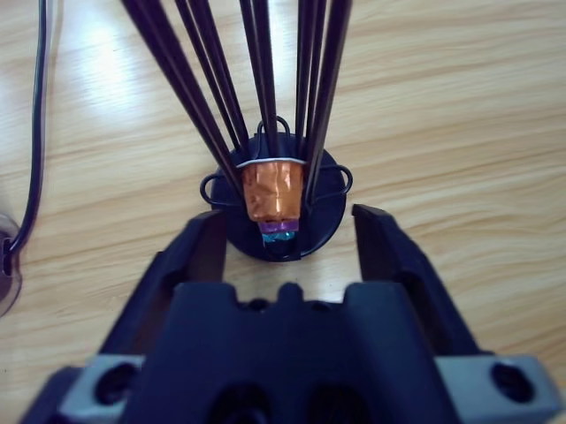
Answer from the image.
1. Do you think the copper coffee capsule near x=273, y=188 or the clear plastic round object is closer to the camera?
copper coffee capsule
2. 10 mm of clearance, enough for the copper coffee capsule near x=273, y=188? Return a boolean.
False
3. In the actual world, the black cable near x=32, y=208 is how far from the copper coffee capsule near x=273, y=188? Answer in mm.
236
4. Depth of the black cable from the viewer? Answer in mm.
216
